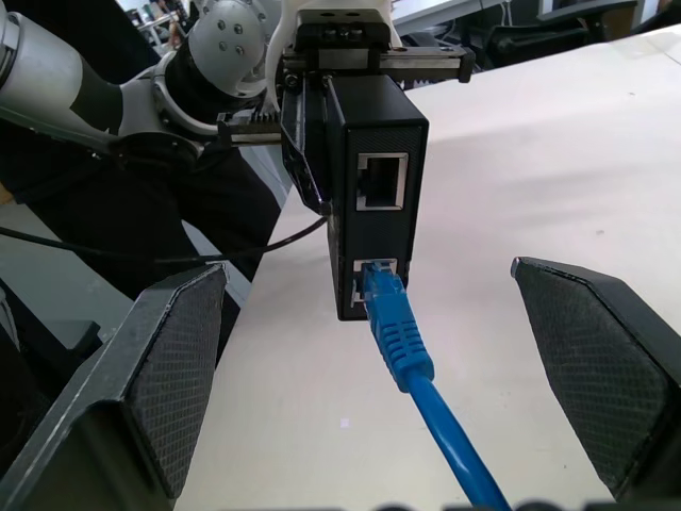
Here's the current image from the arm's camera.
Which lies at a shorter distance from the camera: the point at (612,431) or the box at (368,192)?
The point at (612,431).
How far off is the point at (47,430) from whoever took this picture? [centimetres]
It's 5.3 cm away.
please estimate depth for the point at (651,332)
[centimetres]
6.4 cm or so.
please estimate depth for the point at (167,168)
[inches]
The camera is 12.6 in from the point at (167,168).
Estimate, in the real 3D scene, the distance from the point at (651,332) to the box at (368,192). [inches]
I get 2.7 in.
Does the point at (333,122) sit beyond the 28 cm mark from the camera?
No
